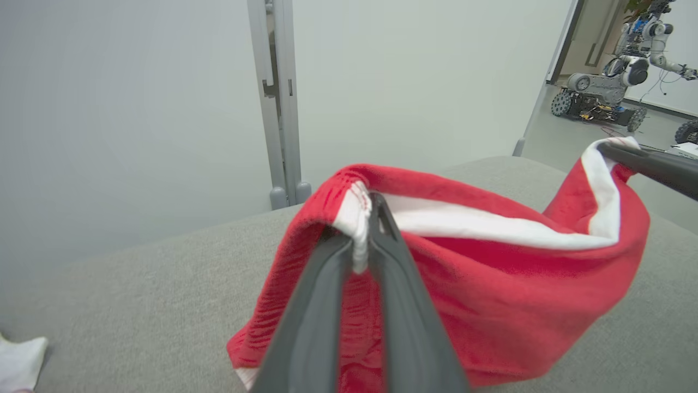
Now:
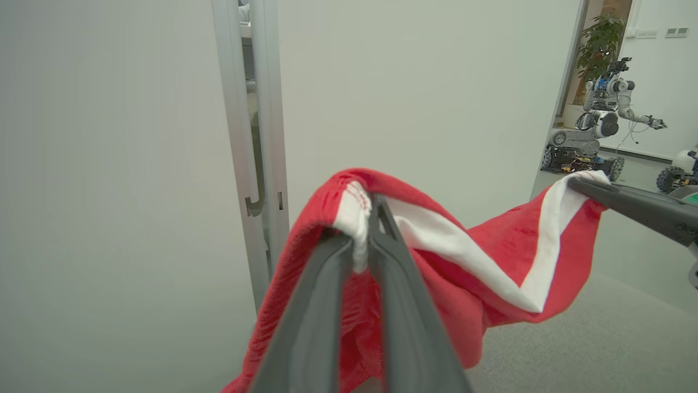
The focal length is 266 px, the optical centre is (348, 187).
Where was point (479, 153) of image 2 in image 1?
[475, 69]
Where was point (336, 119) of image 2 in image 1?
[339, 17]
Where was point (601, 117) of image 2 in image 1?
[630, 63]
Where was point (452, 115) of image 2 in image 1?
[449, 27]
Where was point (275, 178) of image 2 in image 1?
[286, 66]
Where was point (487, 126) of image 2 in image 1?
[485, 42]
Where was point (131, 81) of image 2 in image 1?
out of view
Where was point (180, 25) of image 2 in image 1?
out of view
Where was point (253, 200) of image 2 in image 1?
[269, 83]
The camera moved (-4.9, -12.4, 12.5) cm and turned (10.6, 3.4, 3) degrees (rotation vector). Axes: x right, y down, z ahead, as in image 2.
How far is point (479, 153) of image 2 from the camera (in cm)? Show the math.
In image 1: (475, 69)
Lens distortion: small
With the camera's turn undone = (475, 69) rotated by (-10.6, -3.4, -3) degrees = (445, 121)
Parallax in x = 445 - 479 = -34 px
Pixels from centre = 445 - 348 = 97 px
Depth = (focal length * move right - pixels from centre * move ahead) / parallax = (266 * (-4.9) - 97 * 12.5) / (-34) = (-1303.4 - 1212.5) / (-34) = -2515.9 / (-34) = 74.0 cm
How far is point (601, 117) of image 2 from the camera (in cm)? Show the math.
In image 1: (630, 63)
Lens distortion: too large to triangulate
Estimated depth ≈ 219.4 cm
